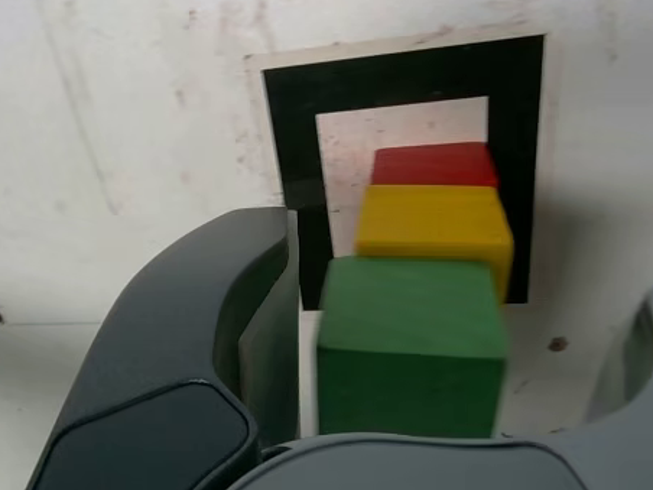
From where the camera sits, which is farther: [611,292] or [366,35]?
[611,292]

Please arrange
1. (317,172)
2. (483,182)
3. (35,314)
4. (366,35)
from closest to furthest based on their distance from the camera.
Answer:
1. (483,182)
2. (366,35)
3. (317,172)
4. (35,314)

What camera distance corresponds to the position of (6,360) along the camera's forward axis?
29.2 centimetres

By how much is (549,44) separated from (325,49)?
75mm

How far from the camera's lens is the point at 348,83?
0.210 metres

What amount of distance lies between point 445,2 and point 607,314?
145 mm

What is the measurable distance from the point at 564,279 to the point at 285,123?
131 millimetres

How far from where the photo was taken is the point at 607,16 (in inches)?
7.65

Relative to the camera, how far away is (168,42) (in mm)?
208

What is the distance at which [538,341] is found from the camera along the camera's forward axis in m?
0.256

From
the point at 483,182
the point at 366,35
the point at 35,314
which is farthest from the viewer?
the point at 35,314

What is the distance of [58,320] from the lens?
0.276 meters

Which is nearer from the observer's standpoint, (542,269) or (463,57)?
(463,57)

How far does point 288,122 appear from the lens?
219 mm

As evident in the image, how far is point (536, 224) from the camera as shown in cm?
23.1

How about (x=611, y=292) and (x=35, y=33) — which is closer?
(x=35, y=33)

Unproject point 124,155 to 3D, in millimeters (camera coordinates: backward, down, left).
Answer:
(-230, -37, 84)

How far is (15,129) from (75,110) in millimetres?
30

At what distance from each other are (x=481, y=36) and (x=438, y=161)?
44mm

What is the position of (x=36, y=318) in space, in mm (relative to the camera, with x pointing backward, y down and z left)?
(-276, 38, 149)

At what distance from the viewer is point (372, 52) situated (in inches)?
8.07

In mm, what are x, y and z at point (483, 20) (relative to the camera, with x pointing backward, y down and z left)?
(-198, -74, -52)

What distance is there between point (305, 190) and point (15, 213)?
0.135 metres
